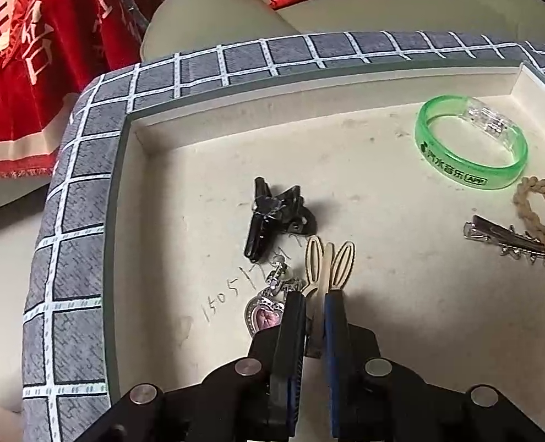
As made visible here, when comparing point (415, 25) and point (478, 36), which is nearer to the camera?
point (478, 36)

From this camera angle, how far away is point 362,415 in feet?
0.209

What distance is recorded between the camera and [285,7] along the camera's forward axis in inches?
23.17

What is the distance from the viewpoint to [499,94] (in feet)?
0.694

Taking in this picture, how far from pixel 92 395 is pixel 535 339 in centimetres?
20.4

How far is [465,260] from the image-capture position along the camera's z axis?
0.140m

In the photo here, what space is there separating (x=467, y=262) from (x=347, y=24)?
0.515 metres

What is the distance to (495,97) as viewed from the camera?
0.695ft

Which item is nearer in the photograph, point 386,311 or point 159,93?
point 386,311

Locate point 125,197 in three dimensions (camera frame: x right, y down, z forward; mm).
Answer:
(-73, -11, 158)

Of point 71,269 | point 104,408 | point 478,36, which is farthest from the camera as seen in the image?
point 478,36

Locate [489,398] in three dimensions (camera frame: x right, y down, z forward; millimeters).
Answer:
(47, 41, 57)

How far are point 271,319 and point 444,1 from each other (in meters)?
0.743

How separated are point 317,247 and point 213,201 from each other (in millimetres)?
61

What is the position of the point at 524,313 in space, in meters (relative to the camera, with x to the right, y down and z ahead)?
(0.115, 0.044, 0.121)

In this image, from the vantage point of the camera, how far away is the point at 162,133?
0.192 metres

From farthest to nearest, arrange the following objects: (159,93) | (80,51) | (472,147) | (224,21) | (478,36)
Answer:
(80,51)
(224,21)
(478,36)
(159,93)
(472,147)

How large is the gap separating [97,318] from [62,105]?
2.052 ft

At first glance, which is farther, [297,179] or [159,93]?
[159,93]

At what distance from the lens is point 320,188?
0.568 feet

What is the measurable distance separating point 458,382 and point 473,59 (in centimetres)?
21.4

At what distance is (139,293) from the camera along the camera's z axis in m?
0.141

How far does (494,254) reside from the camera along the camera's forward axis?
13.9cm
